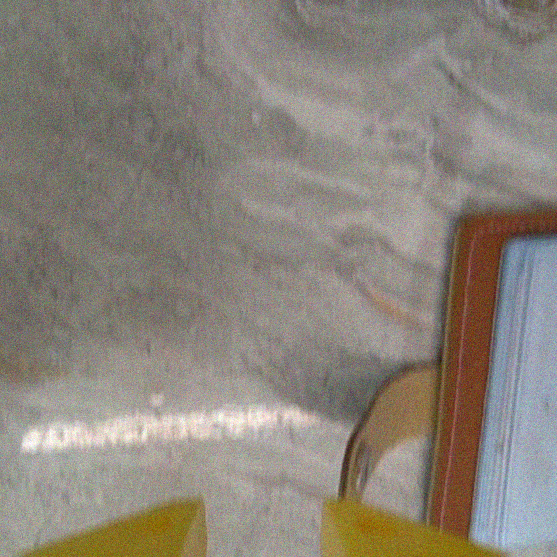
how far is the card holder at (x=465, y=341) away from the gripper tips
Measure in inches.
Right now, the card holder at (x=465, y=341) is 3.2 inches from the gripper tips.
